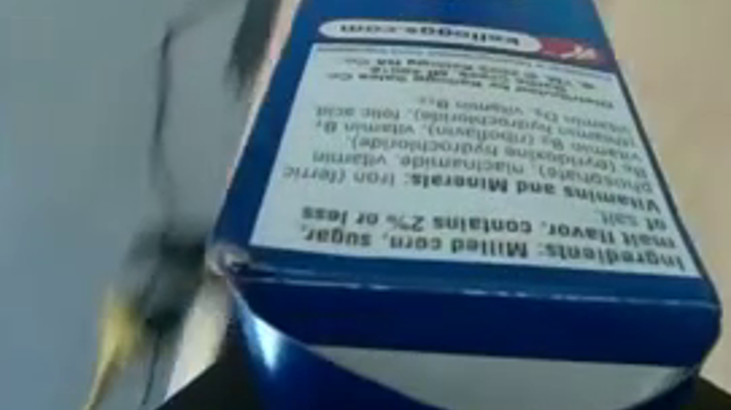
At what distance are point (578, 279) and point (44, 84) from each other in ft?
5.16

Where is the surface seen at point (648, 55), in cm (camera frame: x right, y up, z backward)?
(11.9, 6.3, -36.7)

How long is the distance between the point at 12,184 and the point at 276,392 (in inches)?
62.49

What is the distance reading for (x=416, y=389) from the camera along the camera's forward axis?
2.42 inches

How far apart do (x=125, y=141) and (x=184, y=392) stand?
4.701 ft

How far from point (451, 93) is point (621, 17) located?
0.32 metres

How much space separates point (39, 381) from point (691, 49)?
139.8 cm

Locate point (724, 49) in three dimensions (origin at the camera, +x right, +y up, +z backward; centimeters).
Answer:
(14.7, 6.3, -35.7)

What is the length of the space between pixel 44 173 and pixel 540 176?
5.076ft

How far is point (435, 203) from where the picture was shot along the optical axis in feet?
0.22

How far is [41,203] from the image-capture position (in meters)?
1.51

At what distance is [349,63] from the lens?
0.277 ft

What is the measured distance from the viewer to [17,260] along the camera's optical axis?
1.53 metres

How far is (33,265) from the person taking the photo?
1.51 m

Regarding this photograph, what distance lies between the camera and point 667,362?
0.06 m

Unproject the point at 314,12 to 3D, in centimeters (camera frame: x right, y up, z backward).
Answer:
(-0.6, 2.1, -9.4)

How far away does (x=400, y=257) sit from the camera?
0.203 feet

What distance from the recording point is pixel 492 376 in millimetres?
62
